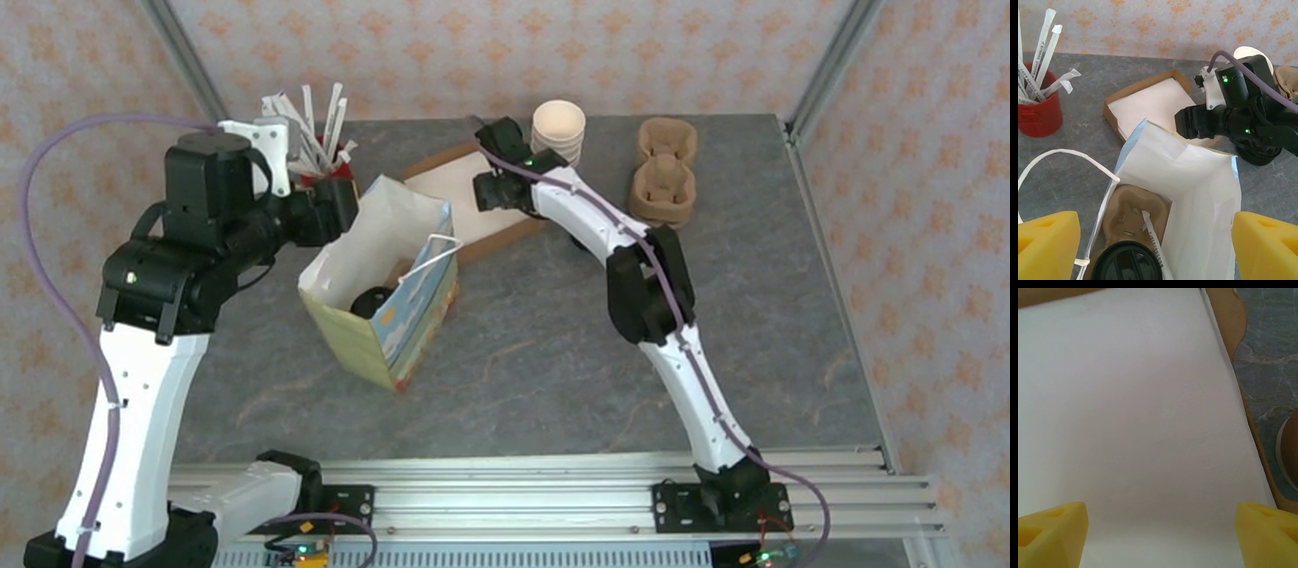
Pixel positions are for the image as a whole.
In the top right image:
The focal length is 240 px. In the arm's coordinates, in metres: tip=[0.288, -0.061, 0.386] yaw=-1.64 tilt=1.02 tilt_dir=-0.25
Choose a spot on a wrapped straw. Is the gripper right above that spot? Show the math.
Wrapped straw: at (1151, 233)
Spot straight below the gripper: (1104, 259)
Offset right in the image ≈ 0.087 m
Offset up in the image ≈ 0.049 m
Image right, in the arm's axes = (cos(yaw), sin(yaw)) = (cos(-1.64), sin(-1.64)) = (-0.069, -0.998)
Image up, in the arm's axes = (-sin(yaw), cos(yaw)) = (0.998, -0.069)
Move = offset right × image right + offset up × image up = 0.087 × (-0.069, -0.998) + 0.049 × (0.998, -0.069) = (0.043, -0.090) m
Target = tip + move = (0.288, -0.061) + (0.043, -0.090) = (0.331, -0.151) m
Length of the move = √(0.043² + (-0.090)²) = 0.100 m
Lined up (within 0.02 m)? 0.100 ≥ 0.02, so no
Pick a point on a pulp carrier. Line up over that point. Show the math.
Pulp carrier: at (1131, 209)
Spot straight below the gripper: (1104, 259)
Offset right in the image ≈ 0.054 m
Offset up in the image ≈ 0.094 m
Image right, in the arm's axes = (cos(yaw), sin(yaw)) = (cos(-1.64), sin(-1.64)) = (-0.069, -0.998)
Image up, in the arm's axes = (-sin(yaw), cos(yaw)) = (0.998, -0.069)
Move = offset right × image right + offset up × image up = 0.054 × (-0.069, -0.998) + 0.094 × (0.998, -0.069) = (0.090, -0.060) m
Target = tip + move = (0.288, -0.061) + (0.090, -0.060) = (0.378, -0.121) m
Length of the move = √(0.090² + (-0.060)²) = 0.108 m
Already lined up (within 0.02 m)? 0.108 ≥ 0.02, so no
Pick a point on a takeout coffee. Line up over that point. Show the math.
Takeout coffee: at (1123, 265)
Spot straight below the gripper: (1104, 259)
Offset right in the image ≈ 0.024 m
Offset up in the image ≈ -0.006 m
Image right, in the arm's axes = (cos(yaw), sin(yaw)) = (cos(-1.64), sin(-1.64)) = (-0.069, -0.998)
Image up, in the arm's axes = (-sin(yaw), cos(yaw)) = (0.998, -0.069)
Move = offset right × image right + offset up × image up = 0.024 × (-0.069, -0.998) + (-0.006) × (0.998, -0.069) = (-0.008, -0.024) m
Target = tip + move = (0.288, -0.061) + (-0.008, -0.024) = (0.280, -0.085) m
Length of the move = √((-0.008)² + (-0.024)²) = 0.025 m
Already lined up (within 0.02 m)? 0.025 ≥ 0.02, so no
